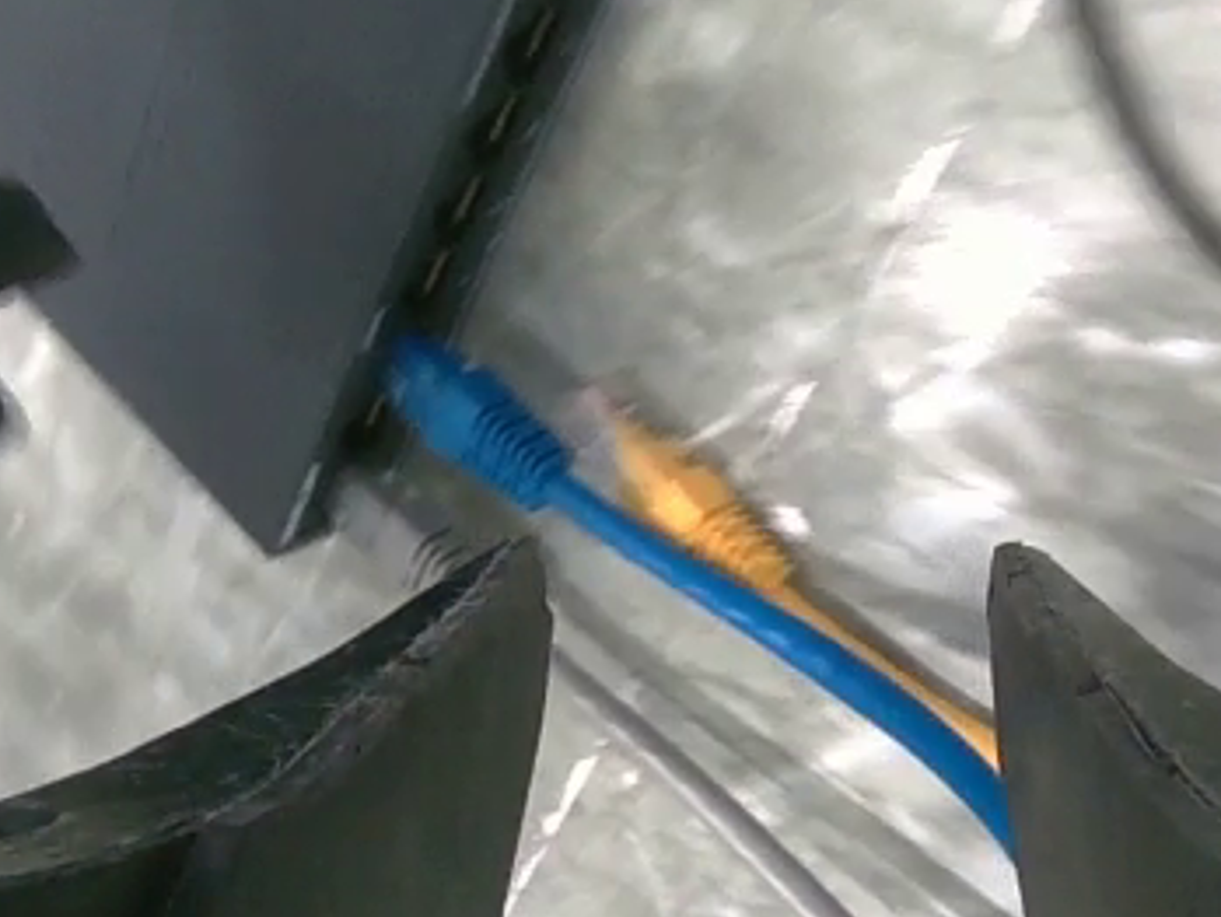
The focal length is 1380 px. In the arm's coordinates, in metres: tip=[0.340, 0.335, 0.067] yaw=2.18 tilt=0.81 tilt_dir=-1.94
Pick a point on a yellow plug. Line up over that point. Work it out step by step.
Yellow plug: at (669, 488)
Going straight down, the gripper lands at: (954, 474)
Gap right in the picture ~ -0.042 m
Gap up in the picture ~ -0.006 m
Picture right, in the arm's axes = (cos(yaw), sin(yaw)) = (cos(2.18), sin(2.18)) = (-0.572, 0.820)
Picture up, in the arm's axes = (-sin(yaw), cos(yaw)) = (-0.820, -0.572)
Move = gap right * picture right + gap up * picture up = -0.042 * (-0.572, 0.820) + (-0.006) * (-0.820, -0.572) = (0.029, -0.031) m
Goal = tip + move = (0.340, 0.335) + (0.029, -0.031) = (0.369, 0.304) m
Length of the move = sqrt(0.029**2 + (-0.031)**2) = 0.042 m
Lined up to begin with (within 0.02 m)? 0.042 >= 0.02, so no
